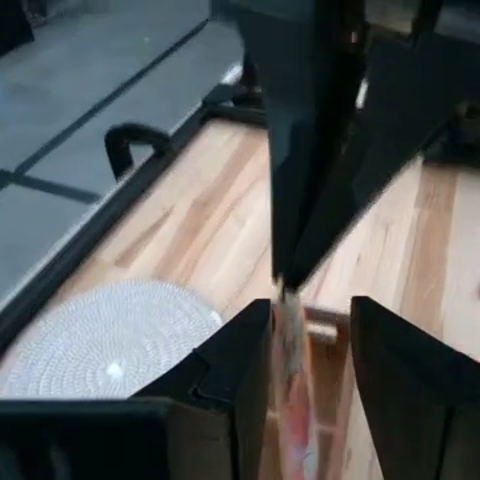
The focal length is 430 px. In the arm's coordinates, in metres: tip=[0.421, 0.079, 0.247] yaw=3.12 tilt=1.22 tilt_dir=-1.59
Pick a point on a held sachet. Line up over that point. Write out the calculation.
Held sachet: pixel (292, 399)
Spot straight below the gripper: (309, 383)
Offset right in the image ≈ -0.005 m
Offset up in the image ≈ -0.006 m
Image right, in the arm's axes = (cos(yaw), sin(yaw)) = (cos(3.12), sin(3.12)) = (-1.000, 0.022)
Image up, in the arm's axes = (-sin(yaw), cos(yaw)) = (-0.022, -1.000)
Move = offset right × image right + offset up × image up = -0.005 × (-1.000, 0.022) + (-0.006) × (-0.022, -1.000) = (0.005, 0.006) m
Target = tip + move = (0.421, 0.079) + (0.005, 0.006) = (0.426, 0.085) m
Length of the move = √(0.005² + 0.006²) = 0.008 m
Lined up before the move (within 0.02 m)? 0.008 < 0.02, so yes
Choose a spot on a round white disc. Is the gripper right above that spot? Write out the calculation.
Round white disc: pixel (106, 339)
Spot straight below the gripper: (309, 383)
Offset right in the image ≈ -0.161 m
Offset up in the image ≈ 0.163 m
Image right, in the arm's axes = (cos(yaw), sin(yaw)) = (cos(3.12), sin(3.12)) = (-1.000, 0.022)
Image up, in the arm's axes = (-sin(yaw), cos(yaw)) = (-0.022, -1.000)
Move = offset right × image right + offset up × image up = -0.161 × (-1.000, 0.022) + 0.163 × (-0.022, -1.000) = (0.157, -0.167) m
Target = tip + move = (0.421, 0.079) + (0.157, -0.167) = (0.578, -0.088) m
Length of the move = √(0.157² + (-0.167)²) = 0.229 m
Lined up (within 0.02 m)? 0.229 ≥ 0.02, so no
